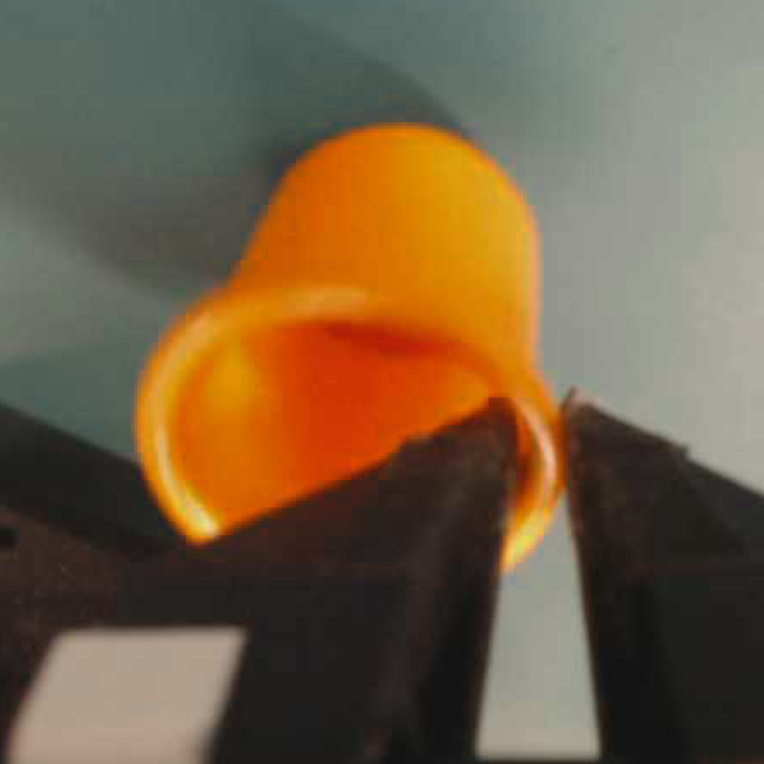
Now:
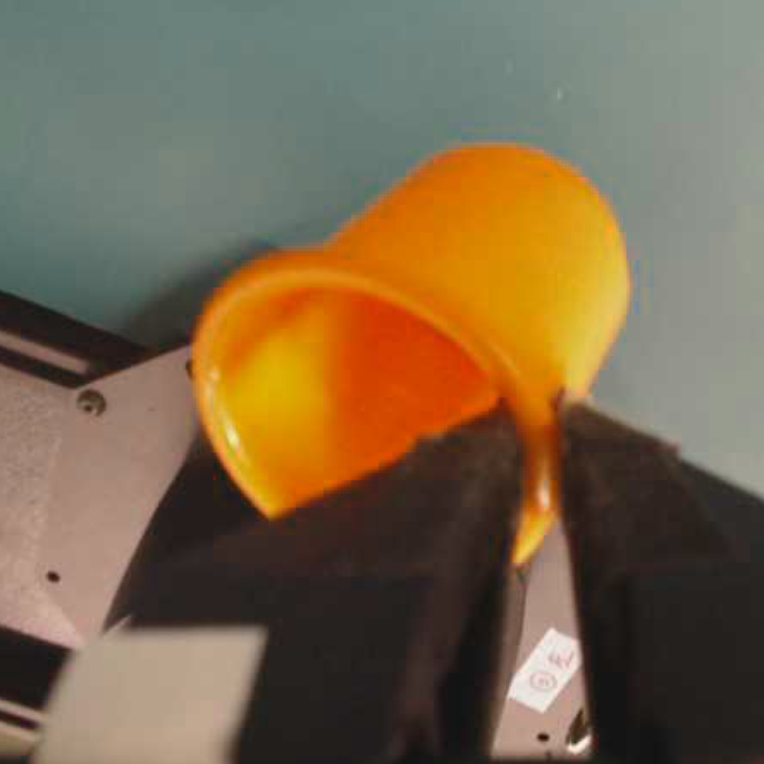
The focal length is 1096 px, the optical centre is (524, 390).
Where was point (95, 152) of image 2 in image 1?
out of view
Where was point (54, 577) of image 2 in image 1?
out of view
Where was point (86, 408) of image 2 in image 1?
out of view
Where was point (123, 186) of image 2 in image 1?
out of view
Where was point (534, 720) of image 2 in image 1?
out of view
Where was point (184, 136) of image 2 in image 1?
out of view
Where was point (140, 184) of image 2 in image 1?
out of view
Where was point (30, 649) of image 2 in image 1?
out of view
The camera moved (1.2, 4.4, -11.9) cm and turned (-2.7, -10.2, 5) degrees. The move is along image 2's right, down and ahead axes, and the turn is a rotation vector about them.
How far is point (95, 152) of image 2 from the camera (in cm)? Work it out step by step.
In image 1: out of view, so can't triangulate
Estimated depth ~ 34.0 cm
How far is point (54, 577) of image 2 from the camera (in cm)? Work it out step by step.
In image 1: out of view, so can't triangulate
Estimated depth ~ 40.2 cm
